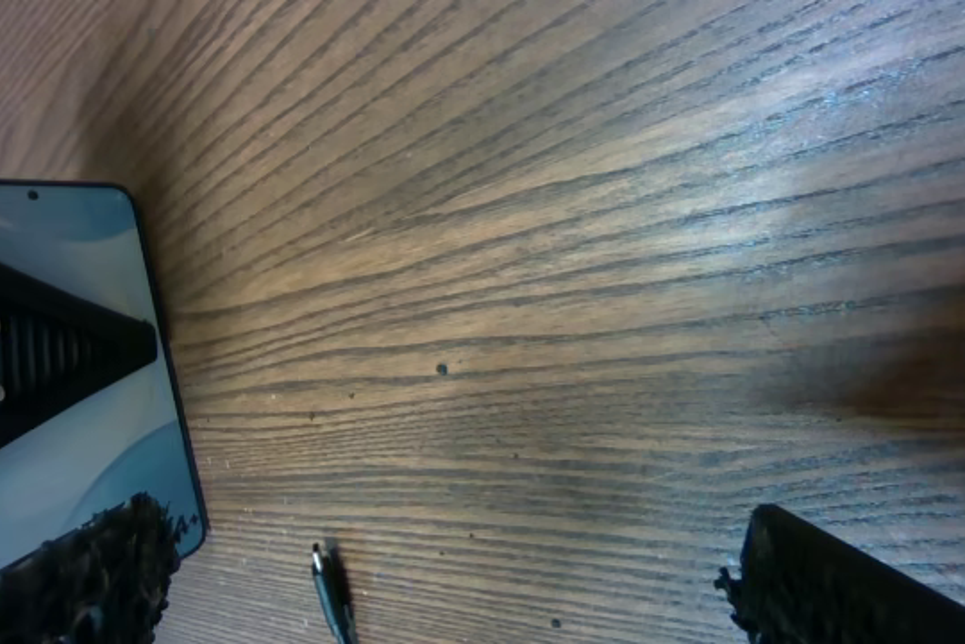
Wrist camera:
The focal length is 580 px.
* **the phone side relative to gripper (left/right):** left
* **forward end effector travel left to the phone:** 11 cm
